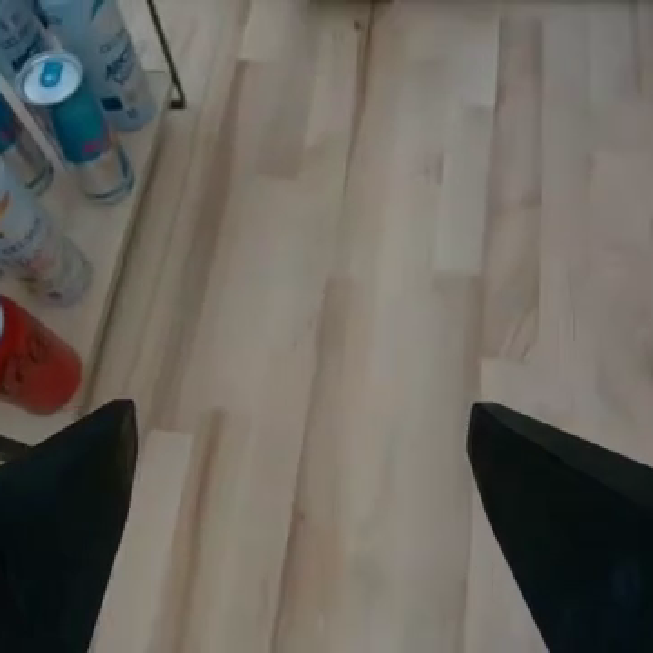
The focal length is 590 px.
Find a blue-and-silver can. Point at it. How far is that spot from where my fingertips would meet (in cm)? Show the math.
Where the fingertips would meet: pixel (317, 434), depth ≈ 11.0 cm
Blue-and-silver can: pixel (60, 98), depth ≈ 42.1 cm
Forward = object depth − fingertip depth = 42.1 − 11.0 = 31.1 cm
Right of the fingertips ≈ -15.6 cm
Down from the fingertips ≈ -18.7 cm
Total distance = √(forward² + right² + down²) = √(31.1² + (-15.6)² + (-18.7)²) = 39.5 cm
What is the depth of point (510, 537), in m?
0.10
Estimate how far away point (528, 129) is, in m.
0.58
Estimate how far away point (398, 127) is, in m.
0.59
